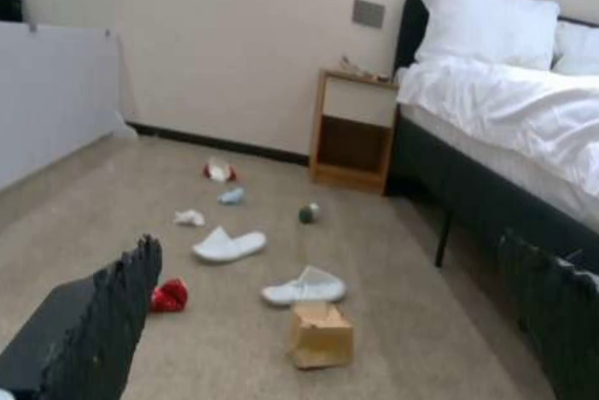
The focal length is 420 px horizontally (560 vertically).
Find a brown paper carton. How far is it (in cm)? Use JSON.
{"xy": [322, 342], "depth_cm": 93.8}
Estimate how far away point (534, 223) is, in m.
1.046
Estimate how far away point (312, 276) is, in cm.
122.0
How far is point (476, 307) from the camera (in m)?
1.335
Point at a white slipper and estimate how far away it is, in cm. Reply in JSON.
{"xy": [219, 248], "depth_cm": 129.6}
